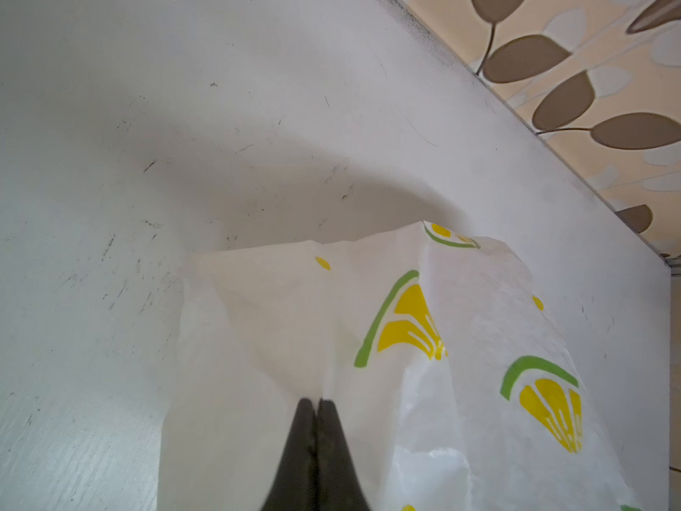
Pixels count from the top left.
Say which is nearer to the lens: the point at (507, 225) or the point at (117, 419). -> the point at (117, 419)
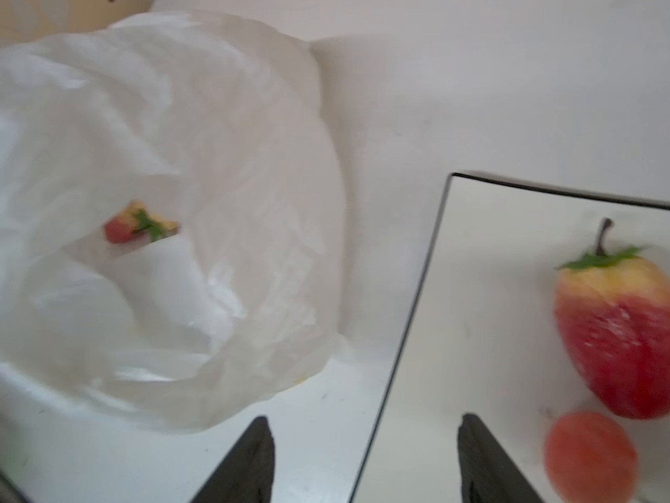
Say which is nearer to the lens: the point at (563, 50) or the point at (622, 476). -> the point at (622, 476)
